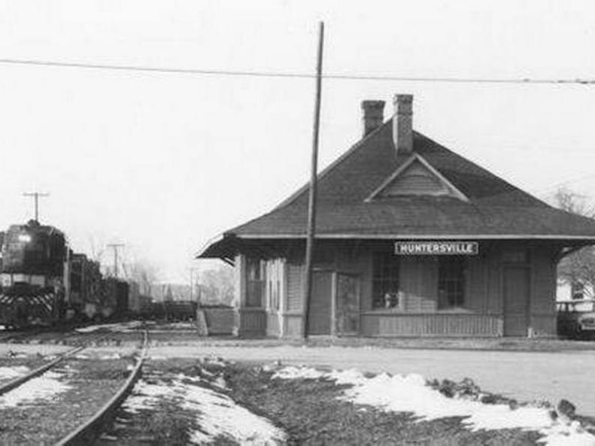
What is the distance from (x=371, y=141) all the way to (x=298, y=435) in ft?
78.4

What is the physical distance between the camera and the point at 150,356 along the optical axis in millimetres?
21642

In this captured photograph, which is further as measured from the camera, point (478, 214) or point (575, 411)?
point (478, 214)

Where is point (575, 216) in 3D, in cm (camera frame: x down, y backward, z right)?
(-21, -3164, 855)

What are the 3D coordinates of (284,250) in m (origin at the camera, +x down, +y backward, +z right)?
(0.80, -30.22, -0.38)

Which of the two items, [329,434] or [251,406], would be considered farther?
[251,406]

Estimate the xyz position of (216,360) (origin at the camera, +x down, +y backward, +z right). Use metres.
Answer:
(2.78, -20.60, -1.64)

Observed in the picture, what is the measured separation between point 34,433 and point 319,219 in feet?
69.0

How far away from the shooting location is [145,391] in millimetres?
14076

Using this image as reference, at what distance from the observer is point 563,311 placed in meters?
35.0

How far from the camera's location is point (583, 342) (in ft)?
93.5

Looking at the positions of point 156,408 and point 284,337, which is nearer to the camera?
point 156,408

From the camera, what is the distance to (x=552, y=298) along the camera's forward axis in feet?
98.7

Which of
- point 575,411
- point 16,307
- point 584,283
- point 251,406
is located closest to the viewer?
point 575,411

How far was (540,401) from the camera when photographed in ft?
37.0

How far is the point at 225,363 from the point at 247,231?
30.2 ft

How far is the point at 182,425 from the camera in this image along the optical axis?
10.6 meters

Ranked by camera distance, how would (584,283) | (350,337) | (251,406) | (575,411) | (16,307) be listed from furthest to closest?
(584,283) → (16,307) → (350,337) → (251,406) → (575,411)

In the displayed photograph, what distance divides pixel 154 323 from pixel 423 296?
29.0 meters

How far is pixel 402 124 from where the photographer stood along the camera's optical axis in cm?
3408

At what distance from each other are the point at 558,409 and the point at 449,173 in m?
24.0

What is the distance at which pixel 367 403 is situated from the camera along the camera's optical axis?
13.3 m

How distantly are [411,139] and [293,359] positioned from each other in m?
14.7
